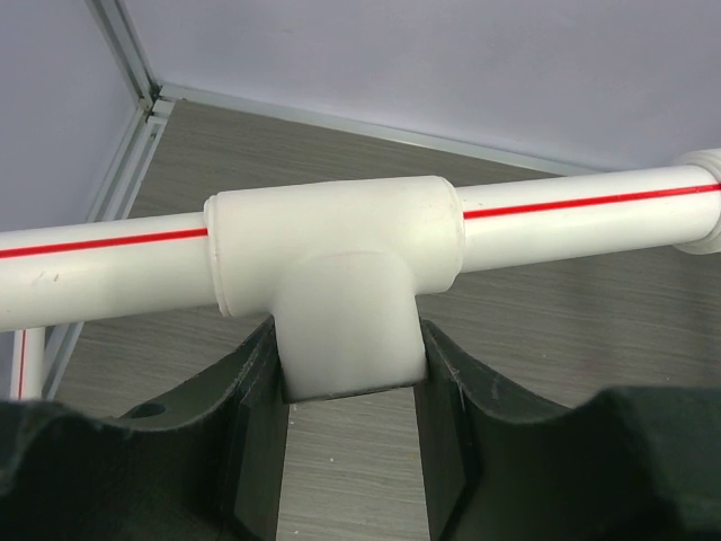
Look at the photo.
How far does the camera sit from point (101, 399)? around 45.1cm
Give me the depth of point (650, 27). around 45.0cm
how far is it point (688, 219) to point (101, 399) around 50.7cm
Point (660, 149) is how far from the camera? around 60.0cm
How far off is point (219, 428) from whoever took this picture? around 6.8cm
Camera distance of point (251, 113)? around 61.9cm
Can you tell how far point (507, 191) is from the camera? around 13.3cm
